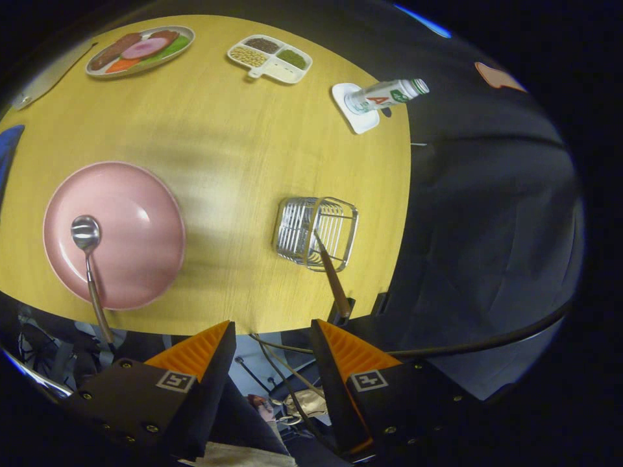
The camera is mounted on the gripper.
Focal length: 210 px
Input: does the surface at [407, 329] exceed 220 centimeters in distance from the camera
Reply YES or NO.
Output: NO
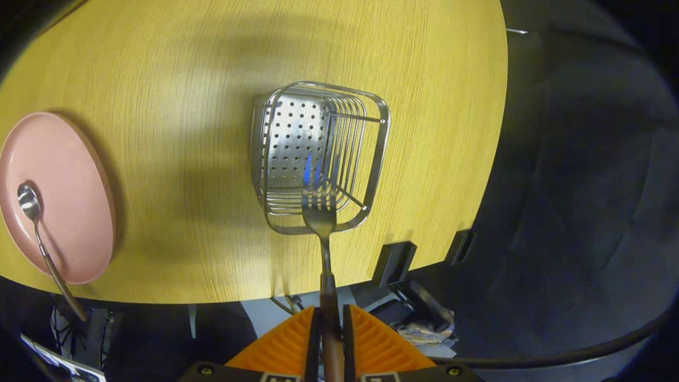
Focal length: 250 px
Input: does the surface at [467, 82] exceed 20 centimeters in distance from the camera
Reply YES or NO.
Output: YES
